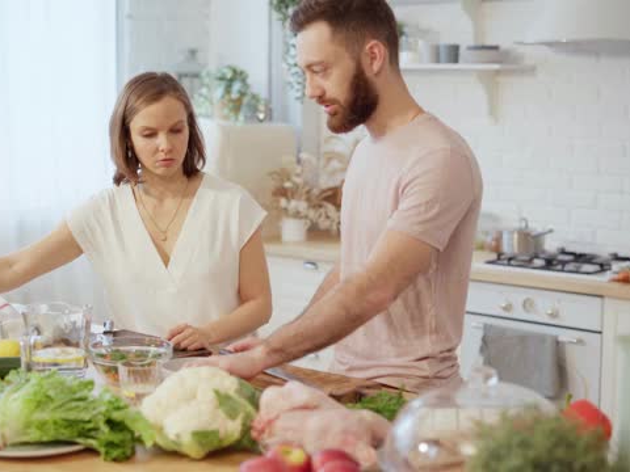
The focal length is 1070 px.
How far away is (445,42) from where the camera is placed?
479cm

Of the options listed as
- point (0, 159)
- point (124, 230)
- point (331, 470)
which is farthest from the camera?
point (0, 159)

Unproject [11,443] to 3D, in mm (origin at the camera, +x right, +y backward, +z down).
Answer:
(-510, -1773, 349)

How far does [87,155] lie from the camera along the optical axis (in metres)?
4.90

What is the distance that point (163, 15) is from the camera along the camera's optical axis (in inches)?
209

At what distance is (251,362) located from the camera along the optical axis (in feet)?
6.64

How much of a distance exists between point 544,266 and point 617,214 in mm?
551

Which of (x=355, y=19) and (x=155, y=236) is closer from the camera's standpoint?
(x=355, y=19)

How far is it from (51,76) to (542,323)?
238cm

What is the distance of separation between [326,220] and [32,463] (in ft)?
10.4

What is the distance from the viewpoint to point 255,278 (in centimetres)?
288

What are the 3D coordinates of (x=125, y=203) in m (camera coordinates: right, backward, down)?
(-0.52, -2.89, -0.09)

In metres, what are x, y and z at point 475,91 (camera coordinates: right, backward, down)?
(0.71, -4.74, -0.64)

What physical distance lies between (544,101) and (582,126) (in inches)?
7.9

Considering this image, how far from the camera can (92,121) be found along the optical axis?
16.1ft

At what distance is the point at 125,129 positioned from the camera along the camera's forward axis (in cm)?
281

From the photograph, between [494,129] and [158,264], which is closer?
[158,264]

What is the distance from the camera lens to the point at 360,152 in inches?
102

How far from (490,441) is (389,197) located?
1.12m

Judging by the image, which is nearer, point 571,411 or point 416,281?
point 571,411

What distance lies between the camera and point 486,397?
152cm

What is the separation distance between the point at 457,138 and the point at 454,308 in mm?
390

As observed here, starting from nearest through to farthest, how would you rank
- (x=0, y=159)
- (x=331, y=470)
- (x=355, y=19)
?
1. (x=331, y=470)
2. (x=355, y=19)
3. (x=0, y=159)
